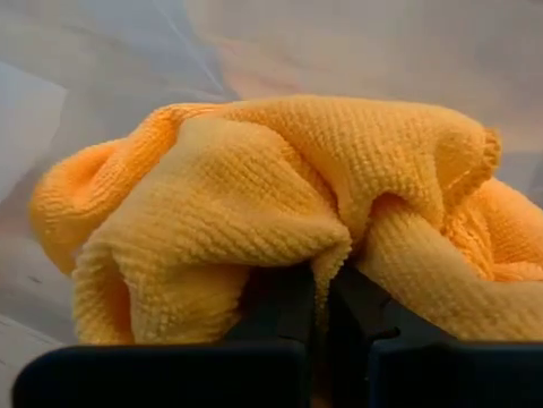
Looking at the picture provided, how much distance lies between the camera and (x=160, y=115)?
0.122 metres

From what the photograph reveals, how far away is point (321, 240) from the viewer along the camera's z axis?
0.082m

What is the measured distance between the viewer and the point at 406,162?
0.083 m

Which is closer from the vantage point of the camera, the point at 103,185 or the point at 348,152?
the point at 348,152

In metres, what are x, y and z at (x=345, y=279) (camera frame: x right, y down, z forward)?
(0.017, 0.017, 0.083)

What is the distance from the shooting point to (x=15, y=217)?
195 millimetres

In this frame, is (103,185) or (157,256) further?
(103,185)

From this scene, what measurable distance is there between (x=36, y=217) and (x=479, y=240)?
127 mm

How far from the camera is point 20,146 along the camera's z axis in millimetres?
194

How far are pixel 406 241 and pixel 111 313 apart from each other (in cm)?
7.1

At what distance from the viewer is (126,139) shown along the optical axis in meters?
0.121

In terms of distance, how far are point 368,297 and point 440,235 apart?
0.025m

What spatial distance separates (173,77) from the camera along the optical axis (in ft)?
0.579

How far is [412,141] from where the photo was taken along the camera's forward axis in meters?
0.085

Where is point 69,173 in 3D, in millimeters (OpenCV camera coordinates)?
(-64, -9, 118)

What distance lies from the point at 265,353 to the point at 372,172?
0.189 ft

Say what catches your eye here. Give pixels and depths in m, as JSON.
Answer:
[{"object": "orange towel", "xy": [289, 204], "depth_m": 0.086}]

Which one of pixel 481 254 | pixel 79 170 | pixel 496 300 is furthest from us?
pixel 79 170
